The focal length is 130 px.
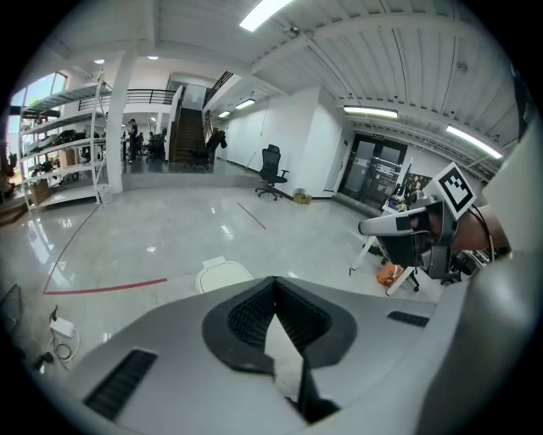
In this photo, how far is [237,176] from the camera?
2997 mm

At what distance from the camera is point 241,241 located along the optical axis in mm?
1306

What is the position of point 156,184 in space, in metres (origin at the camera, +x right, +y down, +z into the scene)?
(-2.300, -0.639, 2.013)

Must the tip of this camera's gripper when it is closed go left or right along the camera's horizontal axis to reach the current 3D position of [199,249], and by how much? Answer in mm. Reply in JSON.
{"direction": "left", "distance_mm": 664}

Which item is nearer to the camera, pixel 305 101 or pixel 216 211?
pixel 216 211

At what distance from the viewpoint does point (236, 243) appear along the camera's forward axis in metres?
1.266

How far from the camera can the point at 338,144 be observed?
10.829ft

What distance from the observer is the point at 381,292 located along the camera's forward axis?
3.180 ft

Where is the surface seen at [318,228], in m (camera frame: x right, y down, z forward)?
(0.771, 0.188, 2.032)

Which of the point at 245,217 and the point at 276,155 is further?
the point at 276,155

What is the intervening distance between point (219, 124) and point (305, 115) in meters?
5.523

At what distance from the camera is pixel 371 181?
11.934ft

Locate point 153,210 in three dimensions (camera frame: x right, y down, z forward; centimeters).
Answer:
(-159.7, -8.8, 137.8)

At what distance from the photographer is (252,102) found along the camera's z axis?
308.8 cm

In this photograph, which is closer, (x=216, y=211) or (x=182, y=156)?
(x=216, y=211)

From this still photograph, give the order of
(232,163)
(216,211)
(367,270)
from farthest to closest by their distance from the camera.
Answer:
(232,163) → (216,211) → (367,270)

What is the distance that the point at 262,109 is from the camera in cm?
348.9

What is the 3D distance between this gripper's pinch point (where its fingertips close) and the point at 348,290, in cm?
127.7

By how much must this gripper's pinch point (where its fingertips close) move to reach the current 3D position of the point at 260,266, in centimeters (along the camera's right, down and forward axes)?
(-11.0, 38.0, 96.2)

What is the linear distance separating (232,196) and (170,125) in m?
3.255

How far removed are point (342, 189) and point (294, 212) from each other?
3.198m

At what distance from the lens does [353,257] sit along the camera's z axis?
147.7 cm

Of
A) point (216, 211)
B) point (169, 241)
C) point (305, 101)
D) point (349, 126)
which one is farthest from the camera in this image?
point (349, 126)

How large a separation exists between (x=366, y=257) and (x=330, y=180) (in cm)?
303.0

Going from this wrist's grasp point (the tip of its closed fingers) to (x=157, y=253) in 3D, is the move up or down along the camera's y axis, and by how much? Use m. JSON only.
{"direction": "down", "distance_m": 0.262}

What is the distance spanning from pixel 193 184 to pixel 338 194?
4645 millimetres

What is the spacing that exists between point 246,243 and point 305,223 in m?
1.151
